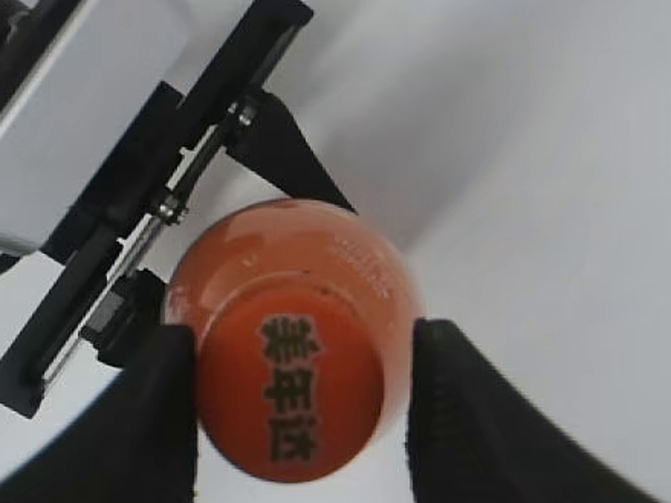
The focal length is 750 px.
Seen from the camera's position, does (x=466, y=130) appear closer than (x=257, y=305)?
No

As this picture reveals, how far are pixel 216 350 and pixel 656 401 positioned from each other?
298 millimetres

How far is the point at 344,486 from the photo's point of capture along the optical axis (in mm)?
357

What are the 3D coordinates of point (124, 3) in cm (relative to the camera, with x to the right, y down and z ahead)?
(-4.4, -5.2, 15.5)

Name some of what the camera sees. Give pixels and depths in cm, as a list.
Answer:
- cap (297,390): 11.6 cm

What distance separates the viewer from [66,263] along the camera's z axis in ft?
0.76

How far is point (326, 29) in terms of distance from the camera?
34.6 centimetres

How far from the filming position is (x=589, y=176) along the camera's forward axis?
351mm

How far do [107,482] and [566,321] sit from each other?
1.007 feet

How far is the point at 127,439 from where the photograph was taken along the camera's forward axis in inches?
3.32

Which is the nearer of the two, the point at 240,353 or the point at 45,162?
the point at 240,353

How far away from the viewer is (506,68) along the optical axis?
34.8 centimetres

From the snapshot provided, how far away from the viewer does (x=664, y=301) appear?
1.162 ft

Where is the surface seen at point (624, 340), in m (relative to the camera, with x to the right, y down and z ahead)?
(0.134, 0.041, 0.355)

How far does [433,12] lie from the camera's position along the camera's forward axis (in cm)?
34.6

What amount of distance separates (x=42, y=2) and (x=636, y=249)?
284 mm

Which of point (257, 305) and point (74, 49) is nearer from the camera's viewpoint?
point (257, 305)

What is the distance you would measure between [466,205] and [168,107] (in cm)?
17.1
